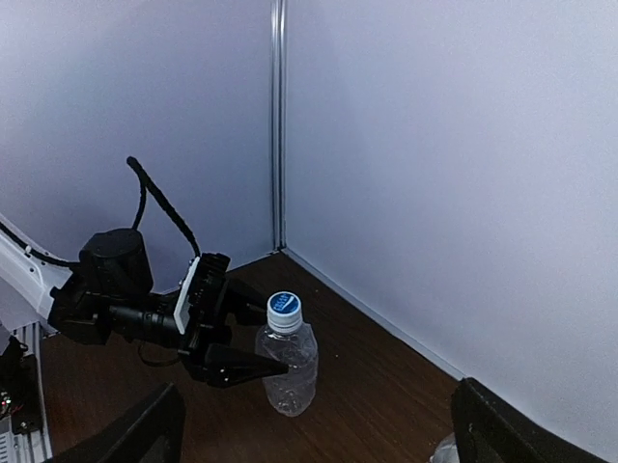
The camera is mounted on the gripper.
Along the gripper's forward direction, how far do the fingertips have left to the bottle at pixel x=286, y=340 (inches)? 6.5 in
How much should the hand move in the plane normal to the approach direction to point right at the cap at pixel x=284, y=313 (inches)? left: 1.1 in, then down: 3.4 in
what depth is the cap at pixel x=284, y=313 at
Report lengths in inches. 10.7 in
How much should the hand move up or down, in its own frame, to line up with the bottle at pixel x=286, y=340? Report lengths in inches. down: 4.9 in
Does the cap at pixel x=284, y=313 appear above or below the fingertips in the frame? above
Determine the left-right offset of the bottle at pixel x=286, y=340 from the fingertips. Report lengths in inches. left: 1.1 in
